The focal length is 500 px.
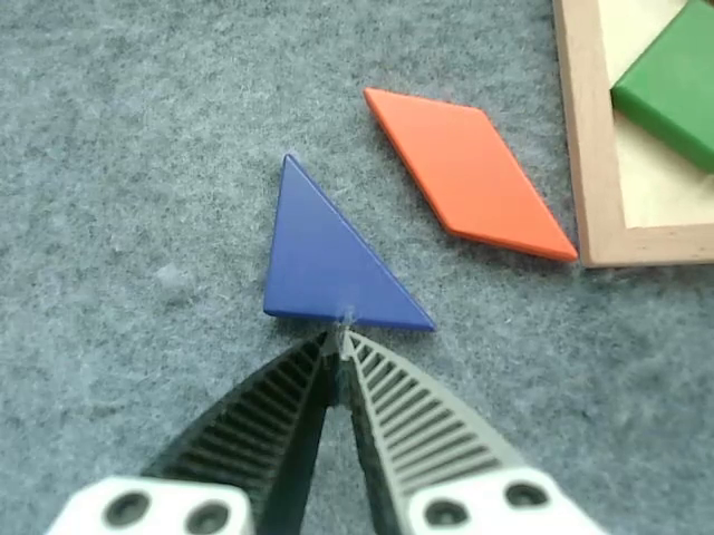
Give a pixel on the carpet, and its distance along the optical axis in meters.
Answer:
(135,167), 0.156 meters

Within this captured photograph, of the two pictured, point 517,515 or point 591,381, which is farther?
point 591,381

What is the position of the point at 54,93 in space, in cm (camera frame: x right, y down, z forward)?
(-9.9, -5.7, 16.4)

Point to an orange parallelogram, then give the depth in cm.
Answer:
(469,172), 13.4 cm

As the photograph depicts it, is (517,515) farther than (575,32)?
No

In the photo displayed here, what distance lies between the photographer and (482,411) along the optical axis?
132mm

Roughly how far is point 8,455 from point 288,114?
0.129 metres

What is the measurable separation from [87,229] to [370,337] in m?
0.093

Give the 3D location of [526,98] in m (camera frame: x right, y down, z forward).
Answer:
(0.048, -0.048, 0.145)

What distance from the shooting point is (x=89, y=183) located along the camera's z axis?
15.7cm

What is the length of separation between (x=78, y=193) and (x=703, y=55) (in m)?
0.181

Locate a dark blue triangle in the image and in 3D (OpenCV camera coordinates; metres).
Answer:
[329,262], at (-0.008, -0.001, 0.134)

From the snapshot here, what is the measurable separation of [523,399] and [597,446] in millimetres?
21

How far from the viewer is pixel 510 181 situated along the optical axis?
0.132 m

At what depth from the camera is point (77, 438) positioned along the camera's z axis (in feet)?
0.468

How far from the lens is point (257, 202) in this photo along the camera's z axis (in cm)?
14.9

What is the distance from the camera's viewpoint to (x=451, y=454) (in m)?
0.084

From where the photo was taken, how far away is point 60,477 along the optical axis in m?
0.142

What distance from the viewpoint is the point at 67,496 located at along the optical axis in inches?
5.52

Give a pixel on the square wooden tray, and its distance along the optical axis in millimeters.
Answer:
(582, 134), 133 millimeters

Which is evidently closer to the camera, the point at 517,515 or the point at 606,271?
the point at 517,515
